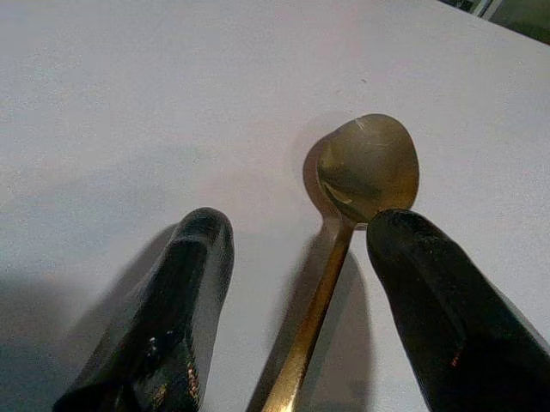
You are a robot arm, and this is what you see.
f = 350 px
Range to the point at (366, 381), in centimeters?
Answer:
It's roughly 9.5 cm from the lens.
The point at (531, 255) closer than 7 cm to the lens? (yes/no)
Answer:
no
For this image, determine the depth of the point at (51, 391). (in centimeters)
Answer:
Somewhere near 7.9 cm.
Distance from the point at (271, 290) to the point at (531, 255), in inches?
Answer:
4.3 in or so.
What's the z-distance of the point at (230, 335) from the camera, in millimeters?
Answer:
Around 93 mm.
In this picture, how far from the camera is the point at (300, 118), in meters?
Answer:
About 0.154 m.
